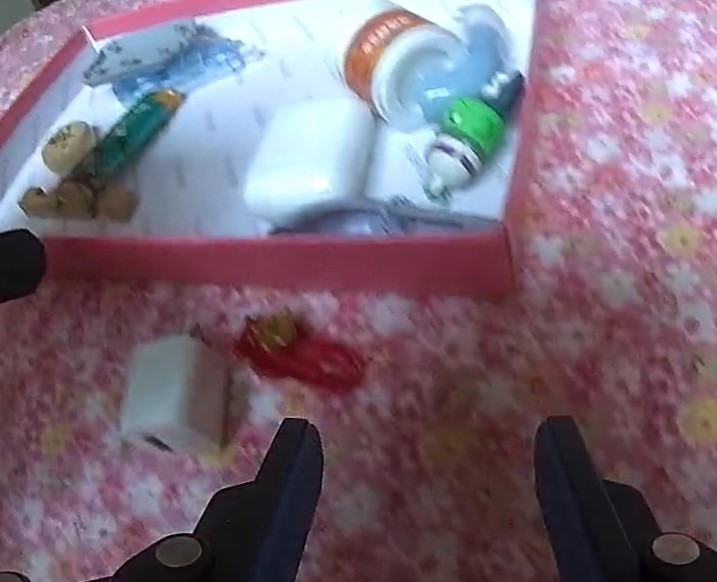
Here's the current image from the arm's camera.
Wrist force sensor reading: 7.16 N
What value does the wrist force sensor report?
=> 7.16 N
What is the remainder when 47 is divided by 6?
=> 5
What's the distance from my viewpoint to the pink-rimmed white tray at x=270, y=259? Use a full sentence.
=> Seen from the camera, the pink-rimmed white tray at x=270, y=259 lies at a depth of 18.7 cm.
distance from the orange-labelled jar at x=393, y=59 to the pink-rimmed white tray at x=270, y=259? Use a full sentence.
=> Measured point to point, the orange-labelled jar at x=393, y=59 and the pink-rimmed white tray at x=270, y=259 are 8.1 cm apart.
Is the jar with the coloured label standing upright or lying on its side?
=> The jar is lying on its side.
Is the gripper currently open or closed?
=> Open
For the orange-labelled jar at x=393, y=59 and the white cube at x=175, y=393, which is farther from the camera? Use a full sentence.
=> Comparing the orange-labelled jar at x=393, y=59 with the white cube at x=175, y=393, the object at greater depth is the orange-labelled jar.
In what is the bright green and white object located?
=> In the shallow box
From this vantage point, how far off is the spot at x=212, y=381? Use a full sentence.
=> The estimated depth of the spot at x=212, y=381 from the camera is 18.1 cm.
